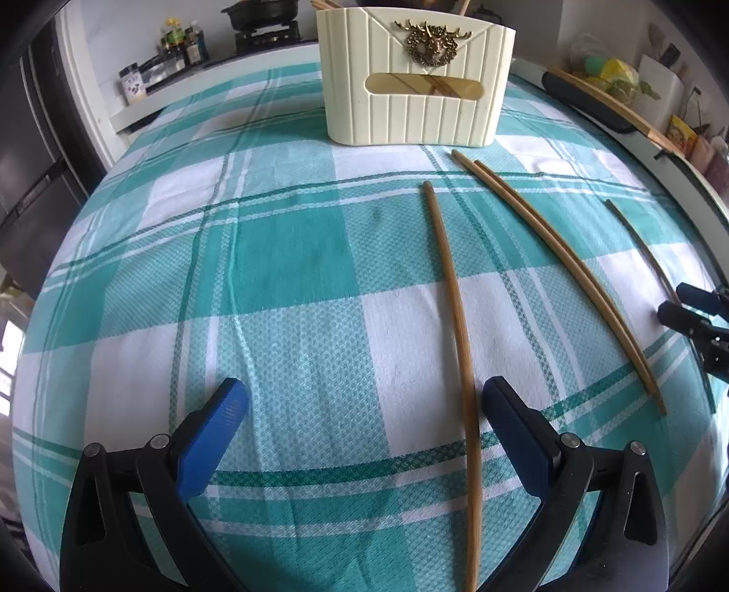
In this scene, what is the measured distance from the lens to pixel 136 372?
0.113 m

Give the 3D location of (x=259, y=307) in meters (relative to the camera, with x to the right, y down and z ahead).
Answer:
(-0.050, 0.003, 0.133)

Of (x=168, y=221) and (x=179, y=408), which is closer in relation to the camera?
(x=179, y=408)

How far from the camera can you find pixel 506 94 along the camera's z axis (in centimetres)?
34.8

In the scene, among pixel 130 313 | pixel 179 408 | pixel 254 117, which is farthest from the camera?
pixel 254 117

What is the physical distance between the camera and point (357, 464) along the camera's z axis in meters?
0.095

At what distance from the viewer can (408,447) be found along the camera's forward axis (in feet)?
0.321

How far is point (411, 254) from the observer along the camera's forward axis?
14.9 cm

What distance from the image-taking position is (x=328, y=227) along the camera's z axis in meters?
0.161

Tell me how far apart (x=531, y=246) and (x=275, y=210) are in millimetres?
166

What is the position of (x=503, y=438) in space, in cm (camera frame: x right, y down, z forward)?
(5.1, 4.9, 8.4)

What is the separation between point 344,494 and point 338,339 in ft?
0.219

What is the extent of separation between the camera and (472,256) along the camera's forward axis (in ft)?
0.481

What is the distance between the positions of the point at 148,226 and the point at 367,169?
0.603 feet

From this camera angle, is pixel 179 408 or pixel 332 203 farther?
pixel 332 203

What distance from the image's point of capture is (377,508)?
85mm

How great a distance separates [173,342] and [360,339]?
9.8 cm

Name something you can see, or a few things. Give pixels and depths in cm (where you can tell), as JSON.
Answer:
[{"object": "gold stag ornament", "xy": [431, 43]}, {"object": "cream utensil holder", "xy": [416, 76], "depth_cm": 16.2}]
